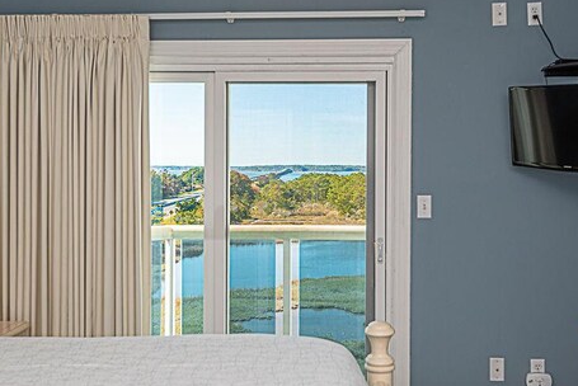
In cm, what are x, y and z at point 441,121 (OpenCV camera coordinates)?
(76, -36, 405)

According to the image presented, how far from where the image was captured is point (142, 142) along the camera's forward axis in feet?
13.4

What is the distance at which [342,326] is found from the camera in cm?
425

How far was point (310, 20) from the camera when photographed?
406 centimetres

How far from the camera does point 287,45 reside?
160 inches

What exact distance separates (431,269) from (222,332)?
43.5 inches

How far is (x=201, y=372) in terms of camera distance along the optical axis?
2414mm

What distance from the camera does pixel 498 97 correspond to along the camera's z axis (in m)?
4.02

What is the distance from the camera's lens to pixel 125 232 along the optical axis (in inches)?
160

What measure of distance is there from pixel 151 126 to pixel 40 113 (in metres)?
0.55

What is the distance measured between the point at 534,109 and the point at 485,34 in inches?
21.0

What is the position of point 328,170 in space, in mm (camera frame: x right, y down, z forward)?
(203, -115, 4222)

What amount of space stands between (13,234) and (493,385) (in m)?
2.50

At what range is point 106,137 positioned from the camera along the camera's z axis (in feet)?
13.3

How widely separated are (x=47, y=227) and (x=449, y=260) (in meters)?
2.00

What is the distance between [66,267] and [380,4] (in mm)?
2026

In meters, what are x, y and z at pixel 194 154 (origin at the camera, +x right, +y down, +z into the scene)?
(-0.48, -0.20, 4.21)

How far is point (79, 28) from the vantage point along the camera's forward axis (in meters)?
4.05
